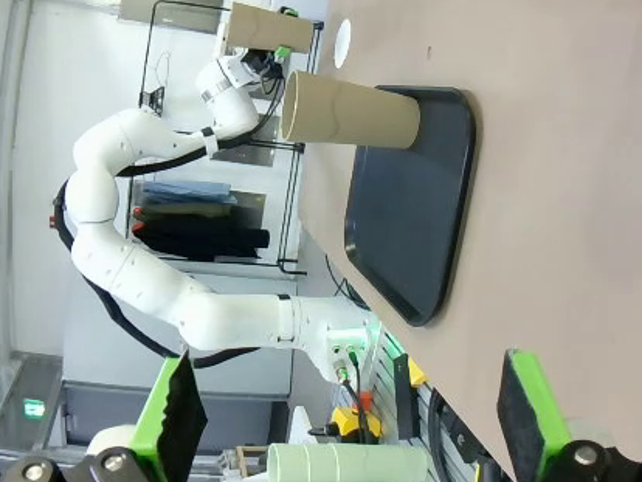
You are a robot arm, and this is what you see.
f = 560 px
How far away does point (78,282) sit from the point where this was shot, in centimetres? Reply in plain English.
Relative to the camera, point (78,282) sits at a depth of 423.3 cm.
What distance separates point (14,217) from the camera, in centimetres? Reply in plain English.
The z-distance from the camera to point (14,217) is 410.1 cm.
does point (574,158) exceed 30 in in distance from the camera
no
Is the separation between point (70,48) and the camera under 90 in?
no
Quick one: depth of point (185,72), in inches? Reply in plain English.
In this image, the depth of point (185,72) is roughly 161.2 in.
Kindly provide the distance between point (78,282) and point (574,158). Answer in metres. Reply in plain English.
The vector from point (78,282) to point (574,158) has a length of 4.415 m.
